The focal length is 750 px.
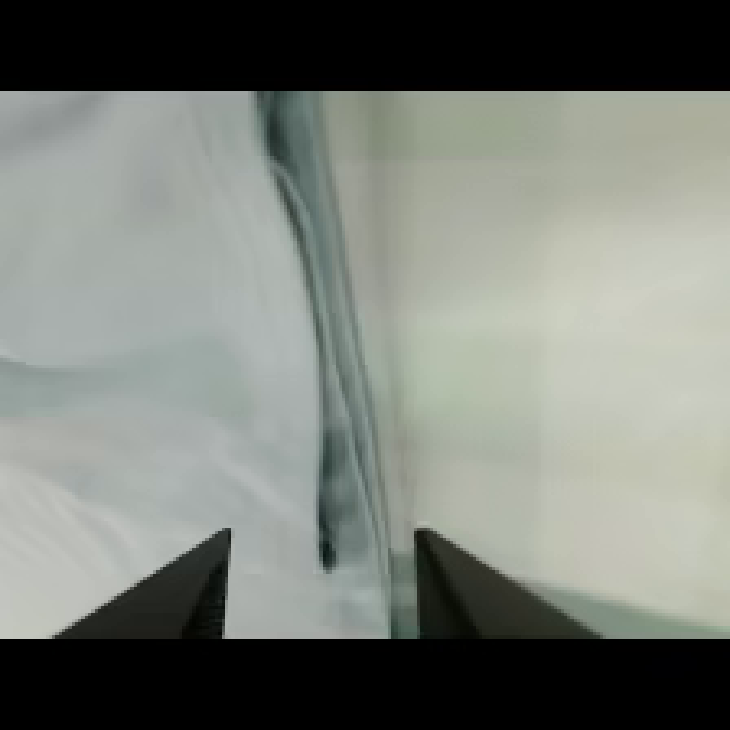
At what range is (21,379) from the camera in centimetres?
29.7

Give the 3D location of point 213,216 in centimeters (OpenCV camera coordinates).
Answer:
(-2.8, -5.2, 20.4)

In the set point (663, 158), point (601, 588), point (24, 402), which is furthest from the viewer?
point (24, 402)

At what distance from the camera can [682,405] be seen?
0.174 meters

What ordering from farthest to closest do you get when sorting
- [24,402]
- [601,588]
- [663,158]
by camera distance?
[24,402]
[601,588]
[663,158]

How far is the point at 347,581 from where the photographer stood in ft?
0.908

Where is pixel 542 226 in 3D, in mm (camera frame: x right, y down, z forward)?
(49, -39, 163)

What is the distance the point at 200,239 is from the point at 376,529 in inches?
4.36

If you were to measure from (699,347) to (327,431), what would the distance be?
4.25 inches

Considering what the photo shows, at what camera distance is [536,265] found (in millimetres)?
169

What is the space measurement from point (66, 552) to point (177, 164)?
23.4 centimetres

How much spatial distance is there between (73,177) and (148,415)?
0.290 ft

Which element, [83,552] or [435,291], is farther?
[83,552]

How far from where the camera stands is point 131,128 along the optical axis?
20.0 centimetres

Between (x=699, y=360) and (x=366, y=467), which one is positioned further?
(x=366, y=467)

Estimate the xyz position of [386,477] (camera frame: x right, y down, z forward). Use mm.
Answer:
(22, 22, 233)

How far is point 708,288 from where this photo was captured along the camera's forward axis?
0.156 metres

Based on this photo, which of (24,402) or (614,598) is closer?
(614,598)

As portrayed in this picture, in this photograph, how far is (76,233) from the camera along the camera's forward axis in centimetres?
23.4

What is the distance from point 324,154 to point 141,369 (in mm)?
112

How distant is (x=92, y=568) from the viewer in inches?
14.44

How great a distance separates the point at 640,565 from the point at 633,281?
87 mm

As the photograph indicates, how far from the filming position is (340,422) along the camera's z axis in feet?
0.747
